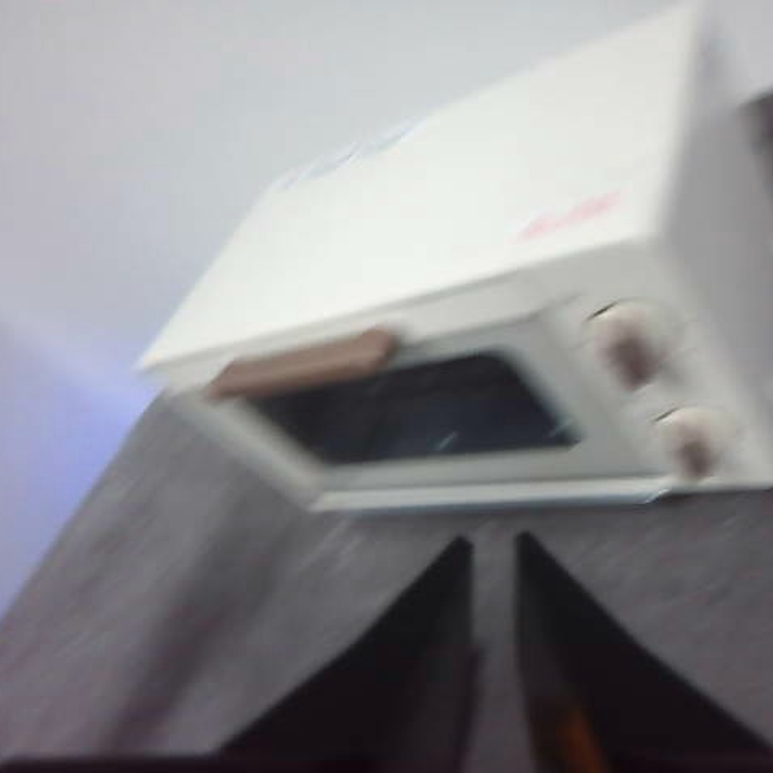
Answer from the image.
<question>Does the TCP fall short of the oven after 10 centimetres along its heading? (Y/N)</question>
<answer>Y.</answer>
